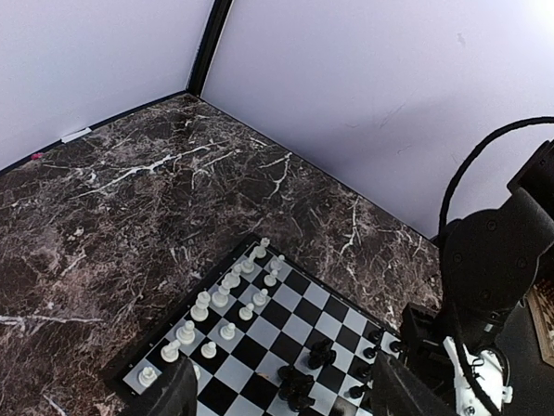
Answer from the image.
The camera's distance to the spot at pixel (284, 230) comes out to 50.4 centimeters.
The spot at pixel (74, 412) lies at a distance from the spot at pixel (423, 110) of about 74.0 centimeters.
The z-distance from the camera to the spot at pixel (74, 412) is 21.3 centimeters.
